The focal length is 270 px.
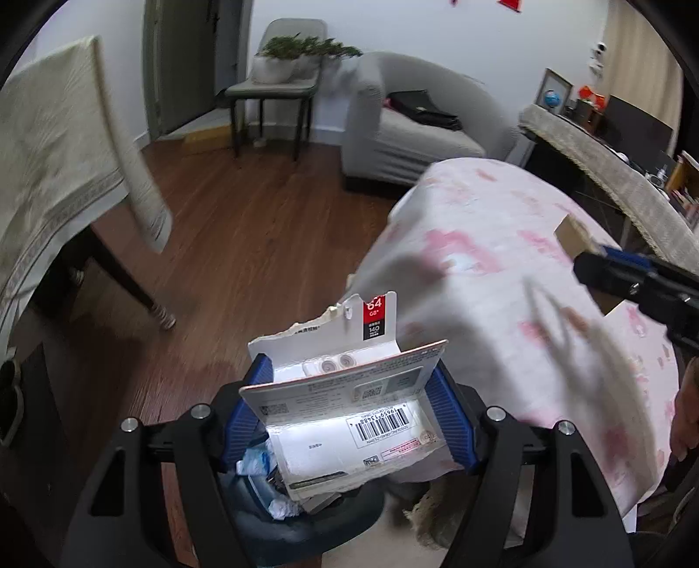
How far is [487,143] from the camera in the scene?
0.92 meters

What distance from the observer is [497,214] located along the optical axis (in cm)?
22.4

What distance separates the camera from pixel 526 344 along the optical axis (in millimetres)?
132

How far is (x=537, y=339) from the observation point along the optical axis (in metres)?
0.14

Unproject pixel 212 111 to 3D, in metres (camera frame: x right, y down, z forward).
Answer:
(-1.277, -1.685, 1.884)

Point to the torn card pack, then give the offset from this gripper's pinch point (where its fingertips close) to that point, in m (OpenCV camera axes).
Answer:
[345, 411], offset (0.000, 0.016, -0.025)

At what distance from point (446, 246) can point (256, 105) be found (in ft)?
5.58

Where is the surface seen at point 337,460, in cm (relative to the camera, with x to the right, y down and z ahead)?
(-0.4, 7.0, 9.5)

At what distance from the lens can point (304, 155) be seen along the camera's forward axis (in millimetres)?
1356

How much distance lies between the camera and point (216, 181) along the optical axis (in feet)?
3.63

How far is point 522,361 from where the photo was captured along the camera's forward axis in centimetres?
12.4

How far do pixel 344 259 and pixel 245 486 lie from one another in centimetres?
72.4

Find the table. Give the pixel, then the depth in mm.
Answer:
(502,245), 190 mm

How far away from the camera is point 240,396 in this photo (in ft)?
0.27

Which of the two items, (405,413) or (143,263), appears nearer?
(405,413)

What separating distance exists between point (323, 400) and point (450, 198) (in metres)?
0.20

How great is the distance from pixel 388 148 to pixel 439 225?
0.90m

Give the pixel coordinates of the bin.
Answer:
(306,524)

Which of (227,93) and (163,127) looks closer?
(227,93)

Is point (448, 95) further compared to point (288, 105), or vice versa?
point (288, 105)
